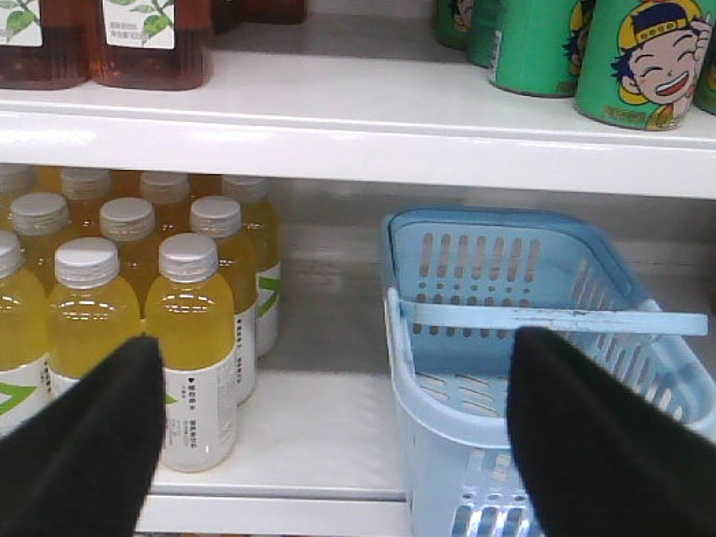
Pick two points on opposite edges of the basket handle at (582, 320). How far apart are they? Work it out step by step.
Physical size ≈ 17.4 cm
Opposite edges: (402, 312), (707, 326)
Size in pixels = √((707 - 402)² + (326 - 312)²) = 305 px
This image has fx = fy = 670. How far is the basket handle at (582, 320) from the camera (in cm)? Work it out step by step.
Depth = focal length × physical size / size in pixels = 670 × 17.4 / 305 = 38.2 cm
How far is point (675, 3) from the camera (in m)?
0.366
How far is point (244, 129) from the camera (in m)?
0.374
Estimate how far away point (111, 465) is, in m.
0.094
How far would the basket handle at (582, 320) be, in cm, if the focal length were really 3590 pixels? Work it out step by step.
Depth = focal length × physical size / size in pixels = 3590 × 17.4 / 305 = 204.8 cm
